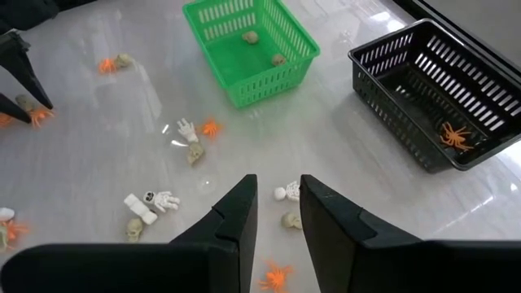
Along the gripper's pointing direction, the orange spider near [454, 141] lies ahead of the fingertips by 6.4 inches.
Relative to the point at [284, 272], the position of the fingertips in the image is higher.
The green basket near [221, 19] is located 12.4 inches from the end effector's fingertips.
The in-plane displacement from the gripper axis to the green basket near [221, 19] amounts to 2.4 inches left and 3.5 inches up.
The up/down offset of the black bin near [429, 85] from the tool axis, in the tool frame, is 0.5 inches up.
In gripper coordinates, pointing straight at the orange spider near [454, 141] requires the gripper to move down.
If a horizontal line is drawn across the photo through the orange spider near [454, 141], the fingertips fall below it.
